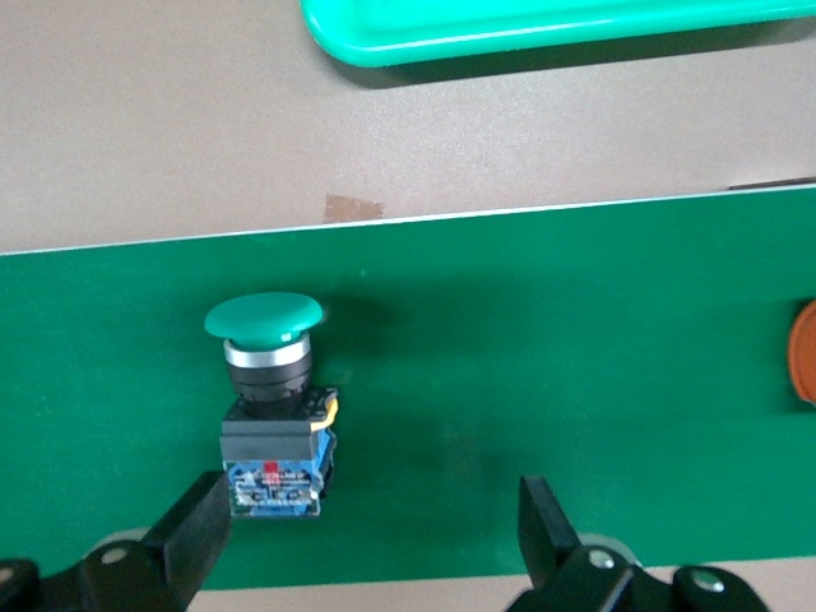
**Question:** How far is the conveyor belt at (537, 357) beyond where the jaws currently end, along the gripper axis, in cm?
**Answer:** In the gripper's forward direction, the gap from the tips to the conveyor belt at (537, 357) measures 2.6 centimeters.

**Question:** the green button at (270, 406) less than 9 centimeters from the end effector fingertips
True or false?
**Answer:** True

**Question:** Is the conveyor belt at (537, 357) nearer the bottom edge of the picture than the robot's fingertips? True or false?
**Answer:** False.

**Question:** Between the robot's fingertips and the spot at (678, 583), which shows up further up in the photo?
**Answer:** The robot's fingertips are further up in the photo.

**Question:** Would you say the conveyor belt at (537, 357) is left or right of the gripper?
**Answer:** For alignment with the conveyor belt at (537, 357), the direction of travel is right.

